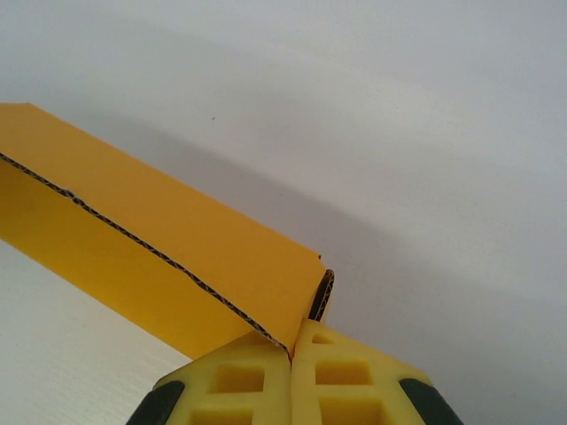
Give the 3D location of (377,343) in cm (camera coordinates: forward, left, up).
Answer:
(18.6, -5.0, -7.1)

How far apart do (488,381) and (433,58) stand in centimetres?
24.3

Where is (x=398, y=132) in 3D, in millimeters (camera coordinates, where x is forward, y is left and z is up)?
(253, -83, 58)

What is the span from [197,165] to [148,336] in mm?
117

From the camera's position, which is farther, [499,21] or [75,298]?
[499,21]

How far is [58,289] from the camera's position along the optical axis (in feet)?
0.68

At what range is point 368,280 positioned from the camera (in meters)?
0.20

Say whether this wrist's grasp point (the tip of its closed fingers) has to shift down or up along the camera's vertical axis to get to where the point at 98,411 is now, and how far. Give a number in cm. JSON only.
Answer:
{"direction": "down", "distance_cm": 6.7}

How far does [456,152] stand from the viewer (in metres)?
0.24

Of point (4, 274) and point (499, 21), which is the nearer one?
point (4, 274)

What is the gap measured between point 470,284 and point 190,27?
1.031 feet

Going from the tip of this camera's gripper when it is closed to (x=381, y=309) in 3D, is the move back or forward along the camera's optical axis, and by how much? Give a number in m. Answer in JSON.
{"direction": "forward", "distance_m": 0.101}

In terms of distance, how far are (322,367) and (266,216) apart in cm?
15.7

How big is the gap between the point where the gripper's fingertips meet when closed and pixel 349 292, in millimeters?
112

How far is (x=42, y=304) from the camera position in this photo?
203mm

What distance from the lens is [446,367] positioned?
17.9 centimetres

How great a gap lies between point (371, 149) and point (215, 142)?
0.372 feet

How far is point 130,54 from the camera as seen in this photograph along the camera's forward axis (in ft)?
1.00

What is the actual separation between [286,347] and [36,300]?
0.647 feet

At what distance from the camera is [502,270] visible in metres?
0.20

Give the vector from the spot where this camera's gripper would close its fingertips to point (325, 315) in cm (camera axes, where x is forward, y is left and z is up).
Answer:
(9.6, -2.1, -2.1)

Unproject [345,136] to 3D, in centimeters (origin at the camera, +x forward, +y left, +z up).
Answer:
(25.3, -4.4, 5.5)

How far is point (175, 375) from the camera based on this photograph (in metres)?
0.07

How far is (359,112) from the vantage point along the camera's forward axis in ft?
0.86
